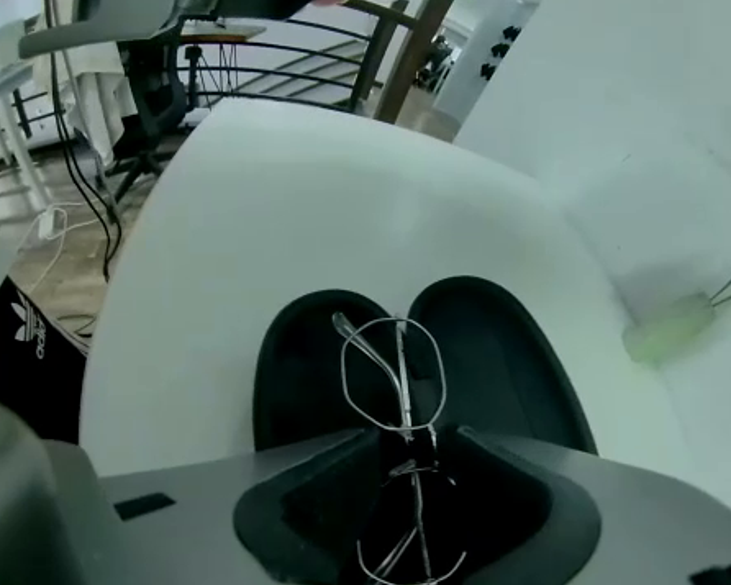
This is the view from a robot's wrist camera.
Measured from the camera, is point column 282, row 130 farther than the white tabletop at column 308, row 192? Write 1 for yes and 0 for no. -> 1
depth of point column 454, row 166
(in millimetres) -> 323 millimetres
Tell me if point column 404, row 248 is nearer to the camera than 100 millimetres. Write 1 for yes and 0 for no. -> 0
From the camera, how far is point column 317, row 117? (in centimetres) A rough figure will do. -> 30 centimetres
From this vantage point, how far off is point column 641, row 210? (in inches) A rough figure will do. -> 9 inches
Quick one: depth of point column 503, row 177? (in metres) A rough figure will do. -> 0.37 metres
